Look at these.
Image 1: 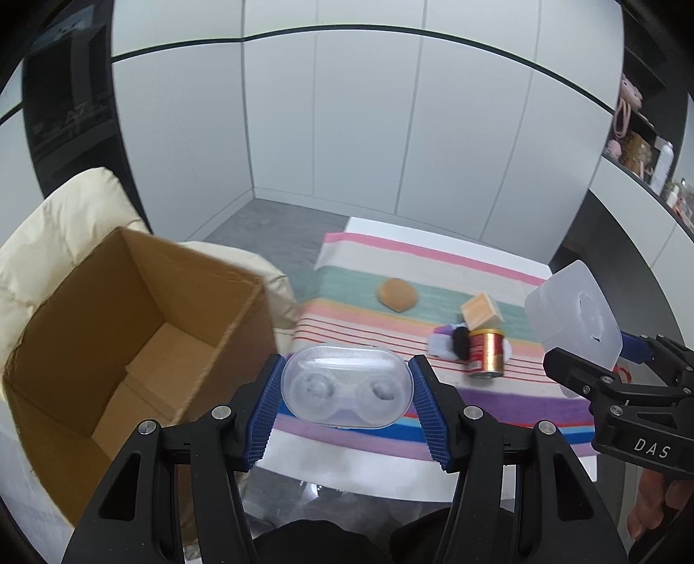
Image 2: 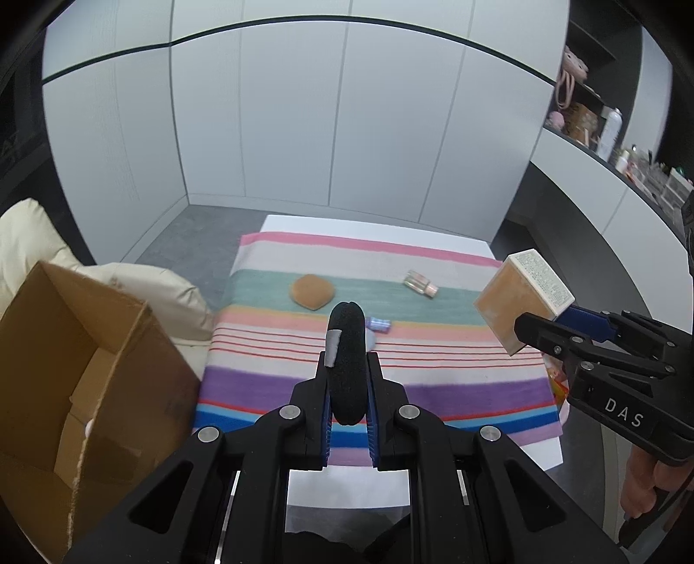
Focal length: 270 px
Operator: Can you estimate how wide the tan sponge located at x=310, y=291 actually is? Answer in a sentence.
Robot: From the image, the width of the tan sponge located at x=310, y=291 is estimated at 2.7 inches.
